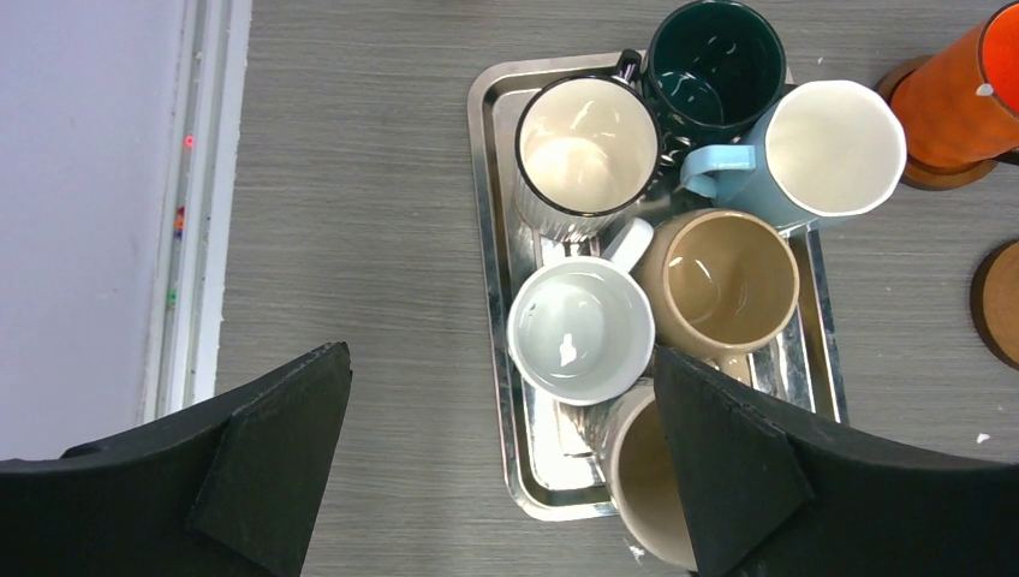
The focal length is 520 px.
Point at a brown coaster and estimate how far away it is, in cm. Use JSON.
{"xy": [995, 279], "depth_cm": 39.7}
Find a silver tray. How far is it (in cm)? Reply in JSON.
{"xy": [553, 475], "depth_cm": 38.6}
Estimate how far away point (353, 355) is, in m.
0.394
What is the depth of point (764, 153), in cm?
29.6
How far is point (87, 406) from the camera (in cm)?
37.5
